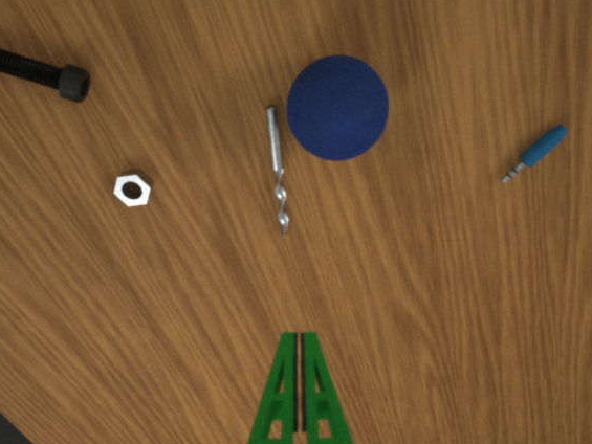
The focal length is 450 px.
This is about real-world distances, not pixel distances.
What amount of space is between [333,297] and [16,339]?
0.20m

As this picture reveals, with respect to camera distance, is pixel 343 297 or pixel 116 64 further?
pixel 343 297

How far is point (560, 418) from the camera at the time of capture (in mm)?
340

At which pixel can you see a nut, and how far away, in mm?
[131, 195], 233 mm

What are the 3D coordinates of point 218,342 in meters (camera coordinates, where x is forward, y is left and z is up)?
(0.292, 0.051, -0.079)

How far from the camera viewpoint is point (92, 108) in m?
0.21

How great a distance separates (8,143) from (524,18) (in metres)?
0.25

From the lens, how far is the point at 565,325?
29.1cm

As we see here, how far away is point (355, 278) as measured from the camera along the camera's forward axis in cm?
26.8

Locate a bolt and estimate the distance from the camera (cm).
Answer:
(37,71), 19.5 cm

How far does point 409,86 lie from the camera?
21.2 cm

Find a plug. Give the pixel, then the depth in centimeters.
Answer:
[538,151], 22.1 centimeters

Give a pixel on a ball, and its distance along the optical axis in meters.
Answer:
(337, 108), 0.173 meters

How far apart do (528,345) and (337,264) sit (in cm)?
15.1

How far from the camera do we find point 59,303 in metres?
0.27

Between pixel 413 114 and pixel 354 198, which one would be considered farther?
pixel 354 198

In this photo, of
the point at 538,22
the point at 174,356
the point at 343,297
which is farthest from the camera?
the point at 174,356

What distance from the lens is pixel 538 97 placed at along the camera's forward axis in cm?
21.5

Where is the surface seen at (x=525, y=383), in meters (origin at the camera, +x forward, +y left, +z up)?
(0.319, -0.167, -0.118)

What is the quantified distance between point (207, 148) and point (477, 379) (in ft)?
0.81

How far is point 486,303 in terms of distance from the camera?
0.28 meters
